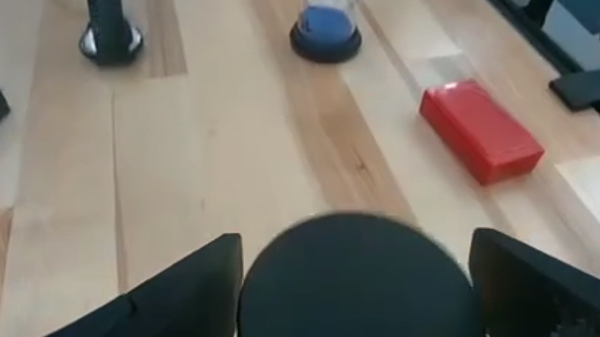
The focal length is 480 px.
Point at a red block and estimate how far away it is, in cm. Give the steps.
Position in the image: (495, 146)
Edge pixels: (442, 87), (519, 174)
Size in the image = √((519 - 442)² + (174 - 87)²) = 116 px
Actual size ≈ 6.3 cm
Depth = focal length × actual size / size in the image = 480 × 6.3 / 116 = 26.1 cm
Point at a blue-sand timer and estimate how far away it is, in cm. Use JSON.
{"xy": [325, 36], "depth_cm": 29.6}
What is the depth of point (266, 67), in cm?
29.6
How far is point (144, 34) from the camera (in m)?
0.310
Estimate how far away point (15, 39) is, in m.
0.298
